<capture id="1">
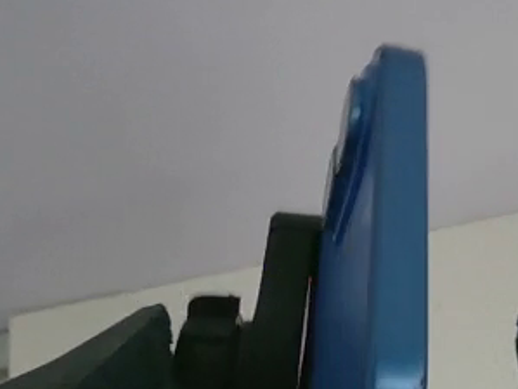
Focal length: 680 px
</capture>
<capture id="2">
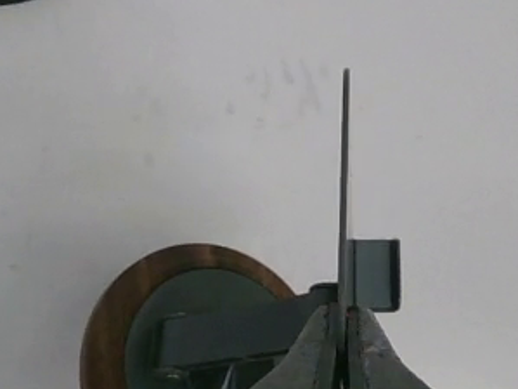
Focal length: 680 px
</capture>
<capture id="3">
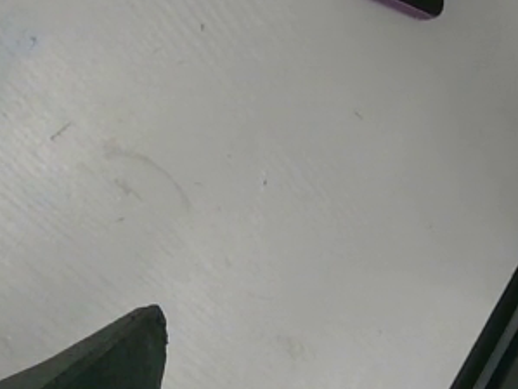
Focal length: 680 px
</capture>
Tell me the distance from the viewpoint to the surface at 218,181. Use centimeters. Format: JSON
{"result_cm": 32.9}
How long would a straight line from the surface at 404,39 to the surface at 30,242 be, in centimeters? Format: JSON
{"result_cm": 24.0}
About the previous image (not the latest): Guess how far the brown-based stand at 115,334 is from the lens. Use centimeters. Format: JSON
{"result_cm": 23.1}
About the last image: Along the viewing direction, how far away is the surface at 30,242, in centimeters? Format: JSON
{"result_cm": 28.2}
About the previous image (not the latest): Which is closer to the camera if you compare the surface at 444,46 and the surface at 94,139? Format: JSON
{"result": "surface at 94,139"}
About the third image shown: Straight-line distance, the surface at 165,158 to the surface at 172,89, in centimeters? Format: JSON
{"result_cm": 3.2}
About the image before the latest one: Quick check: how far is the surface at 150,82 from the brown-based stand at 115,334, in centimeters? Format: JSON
{"result_cm": 15.3}
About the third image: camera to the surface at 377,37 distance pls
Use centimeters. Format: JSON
{"result_cm": 38.9}
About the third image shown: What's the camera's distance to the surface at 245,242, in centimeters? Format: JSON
{"result_cm": 33.5}
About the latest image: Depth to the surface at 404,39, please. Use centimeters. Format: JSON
{"result_cm": 40.2}
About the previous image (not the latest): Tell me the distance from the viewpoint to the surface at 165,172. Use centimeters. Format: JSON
{"result_cm": 33.2}
